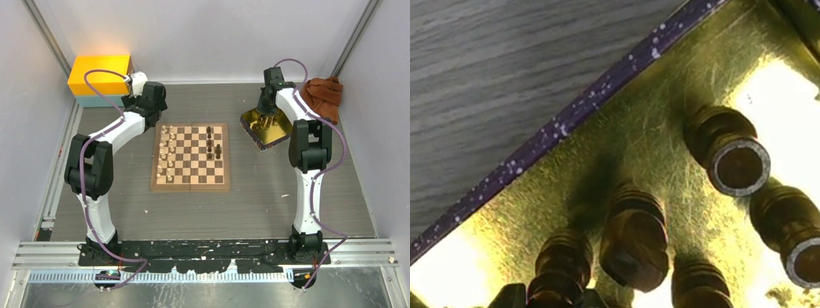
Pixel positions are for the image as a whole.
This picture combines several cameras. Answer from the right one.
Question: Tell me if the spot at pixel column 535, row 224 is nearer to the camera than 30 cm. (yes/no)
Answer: yes

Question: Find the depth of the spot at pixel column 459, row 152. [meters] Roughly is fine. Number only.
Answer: 0.17

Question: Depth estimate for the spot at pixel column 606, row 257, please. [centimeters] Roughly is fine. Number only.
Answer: 13

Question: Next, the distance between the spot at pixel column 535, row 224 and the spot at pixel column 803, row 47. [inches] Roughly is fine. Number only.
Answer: 3

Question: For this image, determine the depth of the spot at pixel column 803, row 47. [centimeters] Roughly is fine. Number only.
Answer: 16

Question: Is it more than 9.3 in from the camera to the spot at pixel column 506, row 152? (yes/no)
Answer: no

